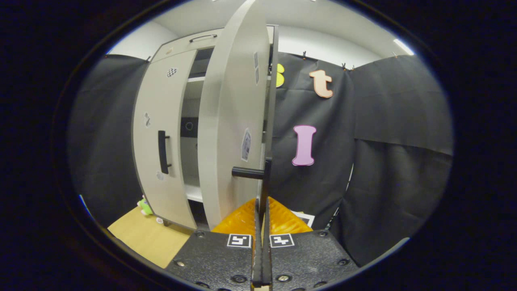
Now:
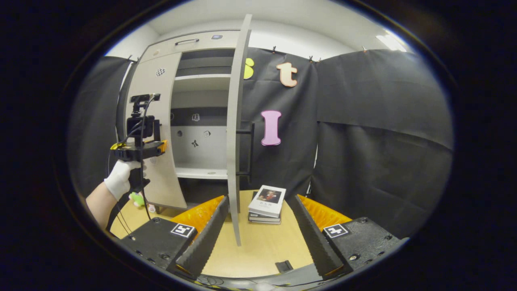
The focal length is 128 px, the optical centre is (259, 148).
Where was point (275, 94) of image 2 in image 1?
[309, 106]
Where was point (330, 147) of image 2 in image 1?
[366, 168]
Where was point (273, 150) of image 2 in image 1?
[305, 171]
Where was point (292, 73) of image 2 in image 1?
[327, 82]
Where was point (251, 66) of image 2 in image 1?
[281, 73]
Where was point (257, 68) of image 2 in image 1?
[288, 75]
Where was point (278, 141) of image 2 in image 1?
[311, 161]
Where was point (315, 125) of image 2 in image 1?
[352, 143]
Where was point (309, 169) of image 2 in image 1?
[341, 191]
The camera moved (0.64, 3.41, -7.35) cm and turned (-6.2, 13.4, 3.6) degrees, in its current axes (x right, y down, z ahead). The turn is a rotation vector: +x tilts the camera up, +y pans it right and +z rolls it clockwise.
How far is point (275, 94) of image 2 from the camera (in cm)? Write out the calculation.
In image 1: (309, 106)
Lens distortion: too large to triangulate
Estimated depth: about 63.3 cm
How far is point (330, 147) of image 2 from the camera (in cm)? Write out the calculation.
In image 1: (366, 168)
Lens distortion: too large to triangulate
Estimated depth: about 67.5 cm
